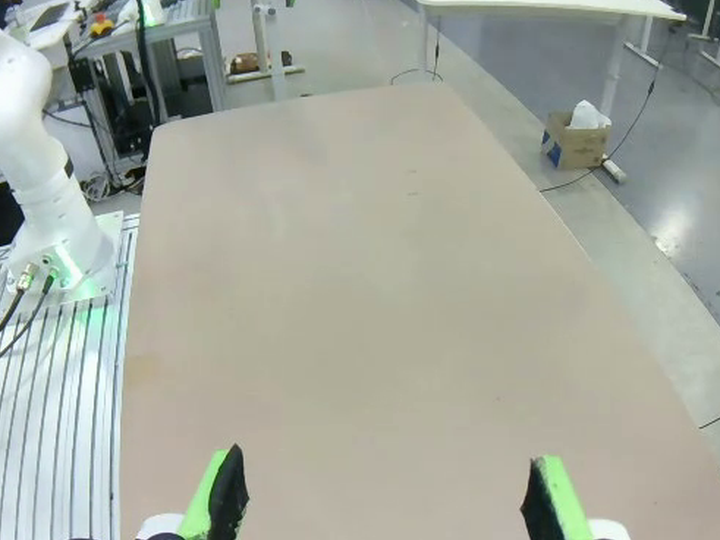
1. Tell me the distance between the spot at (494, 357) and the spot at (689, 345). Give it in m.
1.52 metres.
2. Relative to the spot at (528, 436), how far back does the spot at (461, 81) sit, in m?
2.70 metres.
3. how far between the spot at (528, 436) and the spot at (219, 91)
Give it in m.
2.31 metres.
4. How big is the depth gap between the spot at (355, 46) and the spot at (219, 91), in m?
1.20 metres.
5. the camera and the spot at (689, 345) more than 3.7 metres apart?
No.
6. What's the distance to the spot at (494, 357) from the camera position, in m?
0.56 metres.
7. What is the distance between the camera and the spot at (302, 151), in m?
0.87 metres.
